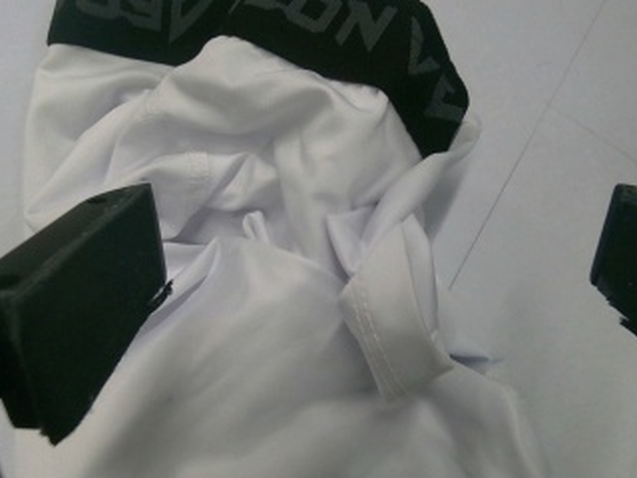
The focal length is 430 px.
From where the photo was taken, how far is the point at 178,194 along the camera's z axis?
0.137 m

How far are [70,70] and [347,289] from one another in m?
0.143

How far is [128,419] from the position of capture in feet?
0.375

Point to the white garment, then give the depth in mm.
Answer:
[267, 299], 116 mm

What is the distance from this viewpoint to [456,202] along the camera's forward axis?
17.9 cm

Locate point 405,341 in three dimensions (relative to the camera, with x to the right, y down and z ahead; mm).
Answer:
(19, 22, 92)

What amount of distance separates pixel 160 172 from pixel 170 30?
7.8cm

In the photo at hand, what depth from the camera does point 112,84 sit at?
0.170 metres

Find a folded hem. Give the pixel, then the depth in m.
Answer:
(391, 333), 0.094 m

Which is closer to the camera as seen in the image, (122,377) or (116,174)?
(122,377)

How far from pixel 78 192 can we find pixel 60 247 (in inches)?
3.74

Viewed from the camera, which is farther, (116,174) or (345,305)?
(116,174)

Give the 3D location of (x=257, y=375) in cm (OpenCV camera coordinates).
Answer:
(-1.5, 3.5, 11.3)

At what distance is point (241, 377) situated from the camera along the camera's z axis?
0.372ft

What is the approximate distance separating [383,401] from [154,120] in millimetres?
112

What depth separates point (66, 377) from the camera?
0.209 feet

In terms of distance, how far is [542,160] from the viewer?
0.191 m

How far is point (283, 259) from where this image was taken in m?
0.120

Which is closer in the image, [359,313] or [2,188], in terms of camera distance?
[359,313]
